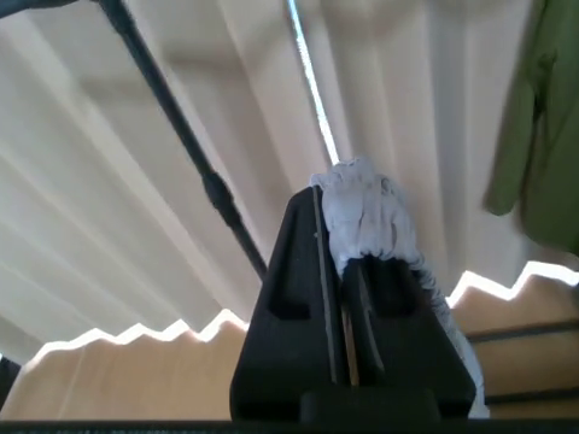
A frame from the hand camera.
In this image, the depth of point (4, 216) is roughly 981 mm.
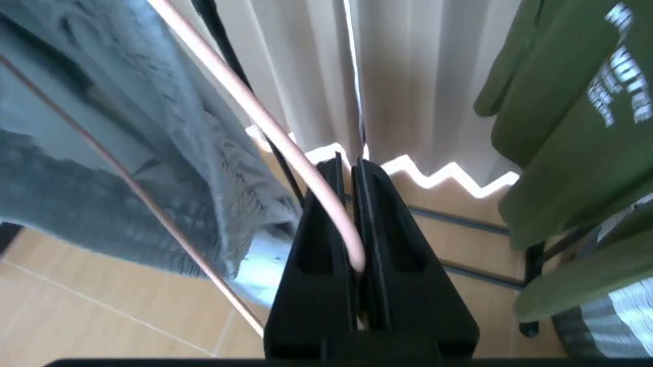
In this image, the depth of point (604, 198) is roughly 395 mm.
